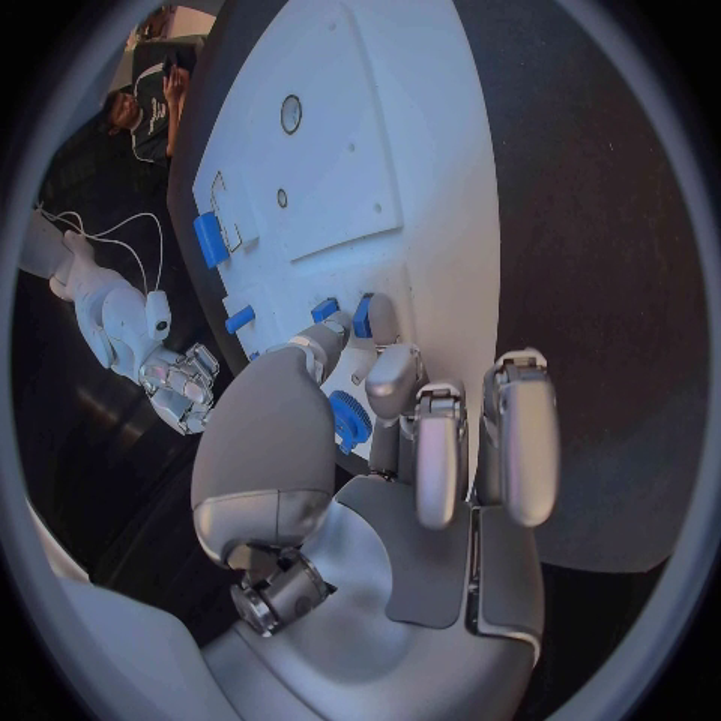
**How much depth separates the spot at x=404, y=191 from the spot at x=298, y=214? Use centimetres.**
4 centimeters

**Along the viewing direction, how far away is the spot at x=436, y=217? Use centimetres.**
9 centimeters

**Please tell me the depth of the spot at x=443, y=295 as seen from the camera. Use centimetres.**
11 centimeters

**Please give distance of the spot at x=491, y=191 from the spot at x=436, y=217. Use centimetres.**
3 centimeters

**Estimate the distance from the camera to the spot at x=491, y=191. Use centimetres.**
7 centimeters

